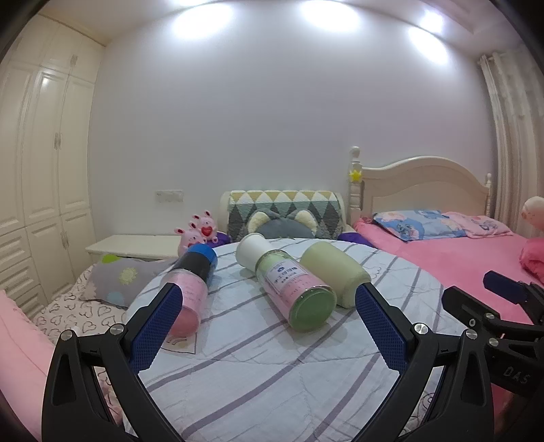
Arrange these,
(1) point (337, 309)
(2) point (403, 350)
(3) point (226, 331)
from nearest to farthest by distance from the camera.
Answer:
1. (2) point (403, 350)
2. (3) point (226, 331)
3. (1) point (337, 309)

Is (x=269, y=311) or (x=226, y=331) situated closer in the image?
(x=226, y=331)

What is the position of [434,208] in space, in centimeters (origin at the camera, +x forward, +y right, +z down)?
(129.4, 133.7, -12.0)

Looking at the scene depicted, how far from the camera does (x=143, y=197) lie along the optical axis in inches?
55.30

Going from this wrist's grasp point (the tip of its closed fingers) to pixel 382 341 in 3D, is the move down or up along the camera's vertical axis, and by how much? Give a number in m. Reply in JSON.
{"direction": "down", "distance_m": 0.018}

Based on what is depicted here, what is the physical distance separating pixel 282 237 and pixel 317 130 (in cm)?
74.3

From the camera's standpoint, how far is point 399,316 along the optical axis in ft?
0.23

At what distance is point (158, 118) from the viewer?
1243 mm

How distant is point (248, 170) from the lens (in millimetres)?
1325

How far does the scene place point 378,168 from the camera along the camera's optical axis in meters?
1.25

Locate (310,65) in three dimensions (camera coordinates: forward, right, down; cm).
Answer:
(111.8, 29.7, -108.4)

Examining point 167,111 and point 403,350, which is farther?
point 167,111

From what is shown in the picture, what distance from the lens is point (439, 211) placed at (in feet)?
4.20

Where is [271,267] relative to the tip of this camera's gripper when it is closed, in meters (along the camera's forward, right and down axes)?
(0.164, 0.005, 0.027)

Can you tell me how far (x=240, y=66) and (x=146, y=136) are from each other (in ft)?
2.79

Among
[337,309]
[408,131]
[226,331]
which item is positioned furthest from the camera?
[408,131]

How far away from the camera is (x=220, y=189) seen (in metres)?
1.36

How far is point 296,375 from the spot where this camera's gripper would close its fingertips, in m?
0.12

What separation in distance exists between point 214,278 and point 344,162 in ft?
3.97

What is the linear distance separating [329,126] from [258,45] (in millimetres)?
799

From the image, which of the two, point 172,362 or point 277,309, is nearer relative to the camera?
point 172,362

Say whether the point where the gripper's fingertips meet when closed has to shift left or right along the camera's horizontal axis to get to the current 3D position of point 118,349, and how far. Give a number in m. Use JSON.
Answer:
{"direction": "left", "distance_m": 0.052}

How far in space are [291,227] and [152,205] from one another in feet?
3.50

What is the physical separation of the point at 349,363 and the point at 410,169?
152.5cm

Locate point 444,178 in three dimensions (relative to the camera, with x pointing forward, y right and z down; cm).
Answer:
(122.5, 144.5, -36.8)

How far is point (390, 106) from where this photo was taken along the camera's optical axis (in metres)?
1.16

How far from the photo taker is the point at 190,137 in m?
1.28
